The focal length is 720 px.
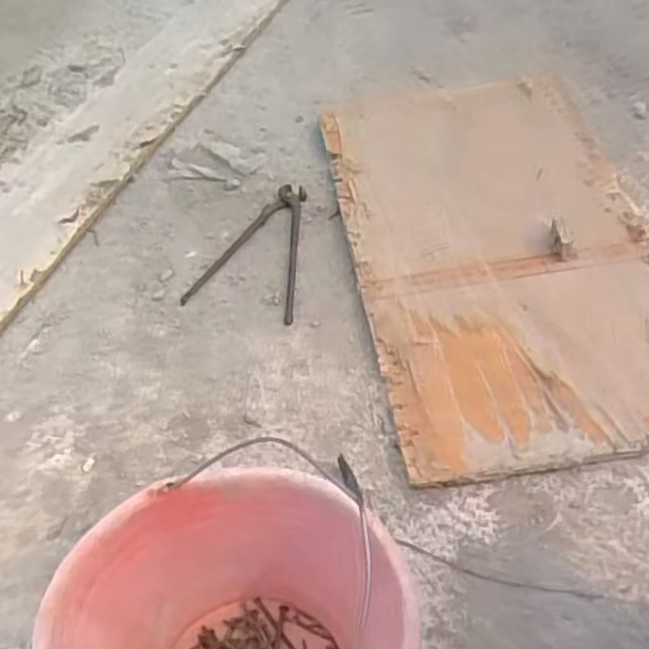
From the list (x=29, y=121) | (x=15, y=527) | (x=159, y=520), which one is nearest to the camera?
(x=159, y=520)

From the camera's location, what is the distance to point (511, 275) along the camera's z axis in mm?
868

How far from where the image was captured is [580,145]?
3.381 feet

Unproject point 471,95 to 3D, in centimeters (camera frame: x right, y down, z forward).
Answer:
(21.5, -33.3, 111.7)

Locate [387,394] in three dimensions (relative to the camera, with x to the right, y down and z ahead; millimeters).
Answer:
(66, 76, 769)

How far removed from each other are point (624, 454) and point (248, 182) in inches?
23.82

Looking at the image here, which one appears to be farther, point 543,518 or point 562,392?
point 562,392

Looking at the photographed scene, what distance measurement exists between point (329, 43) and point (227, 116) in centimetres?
27.4

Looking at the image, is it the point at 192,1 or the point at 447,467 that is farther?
the point at 192,1

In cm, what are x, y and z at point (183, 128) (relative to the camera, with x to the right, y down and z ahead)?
(-21.6, -29.3, 112.2)

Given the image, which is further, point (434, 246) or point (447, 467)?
point (434, 246)

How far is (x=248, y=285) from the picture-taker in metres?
0.905

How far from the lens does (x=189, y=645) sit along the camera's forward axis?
0.598 m

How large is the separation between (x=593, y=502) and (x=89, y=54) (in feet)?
3.654

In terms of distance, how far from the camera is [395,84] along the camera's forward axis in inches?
45.81

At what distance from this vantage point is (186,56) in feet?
4.133

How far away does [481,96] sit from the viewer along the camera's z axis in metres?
1.122

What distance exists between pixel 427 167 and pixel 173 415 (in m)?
0.475

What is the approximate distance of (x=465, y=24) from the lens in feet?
4.320

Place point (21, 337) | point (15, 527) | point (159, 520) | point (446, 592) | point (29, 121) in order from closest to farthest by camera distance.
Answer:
point (159, 520) → point (446, 592) → point (15, 527) → point (21, 337) → point (29, 121)

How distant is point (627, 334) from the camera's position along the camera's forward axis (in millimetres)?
787

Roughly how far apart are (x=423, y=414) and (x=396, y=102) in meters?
0.570

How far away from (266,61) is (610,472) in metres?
0.877
